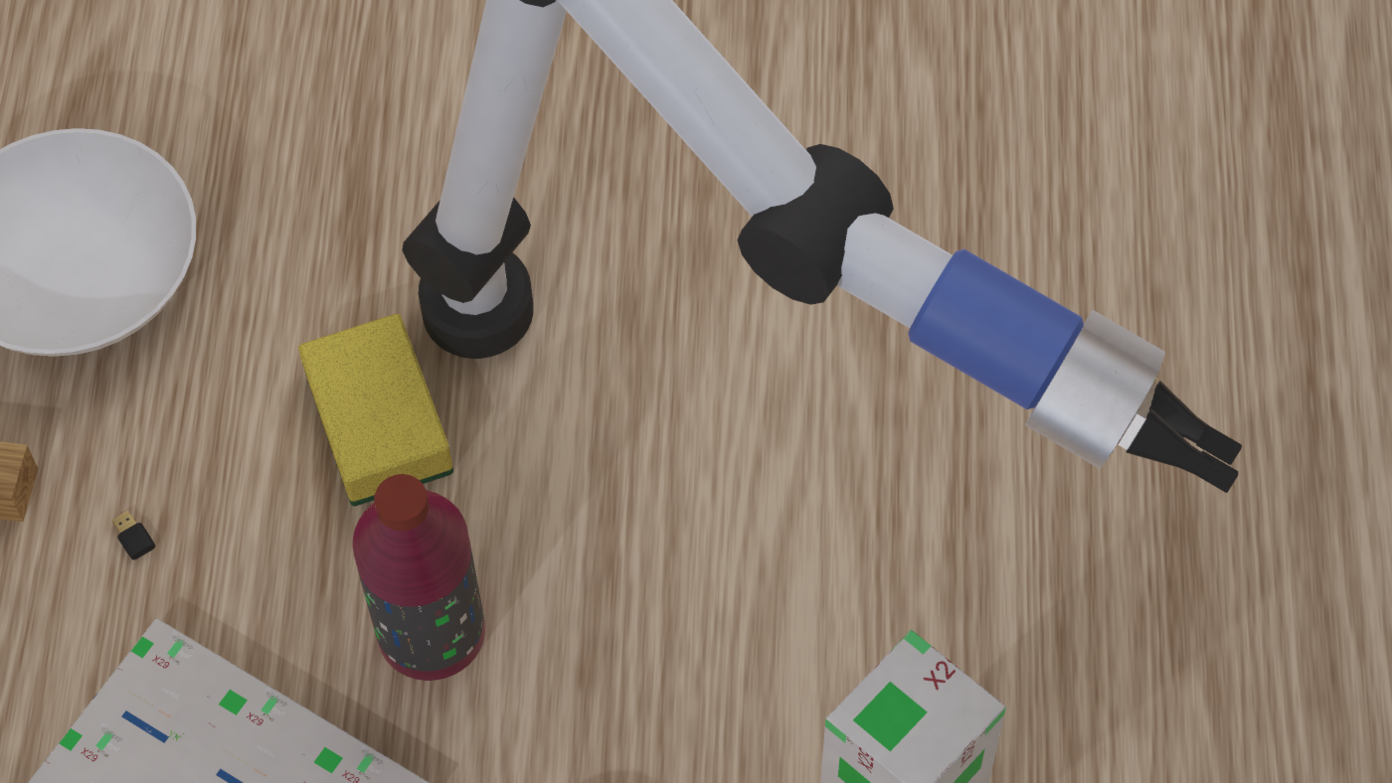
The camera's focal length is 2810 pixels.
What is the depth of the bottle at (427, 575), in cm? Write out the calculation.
Physical size ≈ 6.6 cm
Opposite edges: (363, 588), (473, 566)
Size in the image = √((473 - 363)² + (588 - 566)²) = 112 px
Depth = focal length · physical size / size in the image = 2810 · 6.6 / 112 = 165.6 cm
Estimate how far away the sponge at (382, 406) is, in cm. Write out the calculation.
Physical size ≈ 7.0 cm
Opposite edges: (324, 427), (428, 391)
Size in the image = √((428 - 324)² + (427 - 391)²) = 110 px
Depth = focal length · physical size / size in the image = 2810 · 7.0 / 110 = 178.8 cm
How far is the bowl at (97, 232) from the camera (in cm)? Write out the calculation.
Physical size ≈ 15.4 cm
Opposite edges: (97, 130), (97, 349)
Size in the image = 349 - 130 = 219 px
Depth = focal length · physical size / size in the image = 2810 · 15.4 / 219 = 197.6 cm
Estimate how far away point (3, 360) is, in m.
1.866
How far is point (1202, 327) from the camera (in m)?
1.869
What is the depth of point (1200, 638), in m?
1.761
